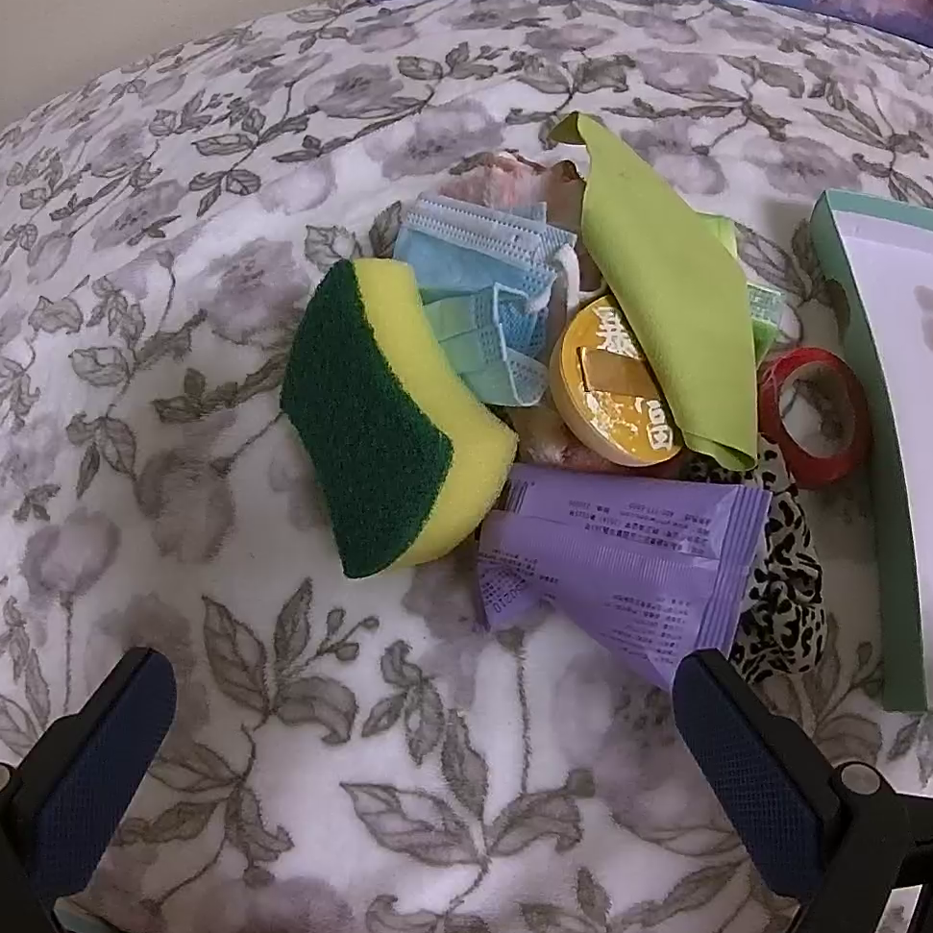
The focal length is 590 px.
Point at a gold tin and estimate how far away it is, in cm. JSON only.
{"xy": [609, 392], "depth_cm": 15.2}
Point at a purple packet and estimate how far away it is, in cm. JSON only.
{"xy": [626, 575], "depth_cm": 15.6}
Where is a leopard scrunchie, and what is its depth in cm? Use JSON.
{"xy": [784, 593], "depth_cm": 15.3}
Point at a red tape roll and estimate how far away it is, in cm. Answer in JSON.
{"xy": [813, 421], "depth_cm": 20.3}
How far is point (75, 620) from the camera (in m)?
0.240
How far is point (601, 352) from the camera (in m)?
0.155
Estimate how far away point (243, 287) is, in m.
0.285
